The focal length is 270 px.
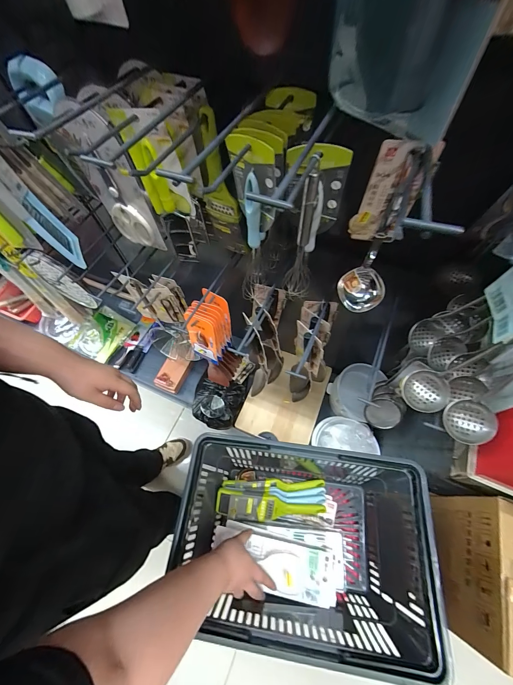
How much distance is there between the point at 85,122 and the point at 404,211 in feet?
1.60

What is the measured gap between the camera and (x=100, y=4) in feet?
1.02

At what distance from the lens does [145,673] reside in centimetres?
26.8

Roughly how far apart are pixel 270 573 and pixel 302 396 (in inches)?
17.22

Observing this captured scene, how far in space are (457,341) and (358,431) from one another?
1.949 feet

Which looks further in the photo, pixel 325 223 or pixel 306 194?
pixel 325 223

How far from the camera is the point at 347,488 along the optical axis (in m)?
0.76

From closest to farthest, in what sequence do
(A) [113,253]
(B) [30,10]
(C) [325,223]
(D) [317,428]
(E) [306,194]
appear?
(E) [306,194], (C) [325,223], (B) [30,10], (D) [317,428], (A) [113,253]

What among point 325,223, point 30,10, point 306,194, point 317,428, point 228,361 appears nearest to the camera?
point 306,194

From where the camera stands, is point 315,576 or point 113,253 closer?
point 315,576

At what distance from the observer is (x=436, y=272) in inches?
23.17

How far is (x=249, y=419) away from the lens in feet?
3.83

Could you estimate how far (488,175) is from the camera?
39.6cm

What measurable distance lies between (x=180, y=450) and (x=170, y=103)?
1.20 meters

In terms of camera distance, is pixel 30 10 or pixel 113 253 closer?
pixel 30 10

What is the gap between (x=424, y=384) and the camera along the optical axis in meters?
0.47

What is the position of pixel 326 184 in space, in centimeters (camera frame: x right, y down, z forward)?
(9.0, -20.2, 35.1)

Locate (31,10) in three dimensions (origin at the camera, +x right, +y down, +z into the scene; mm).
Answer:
(-366, -540, 447)

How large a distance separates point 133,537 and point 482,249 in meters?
0.90

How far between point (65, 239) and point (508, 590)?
1004mm

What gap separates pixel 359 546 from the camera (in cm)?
68.9

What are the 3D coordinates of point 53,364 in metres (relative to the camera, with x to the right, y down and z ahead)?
(-0.304, 0.033, 0.412)

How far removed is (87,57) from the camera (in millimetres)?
475
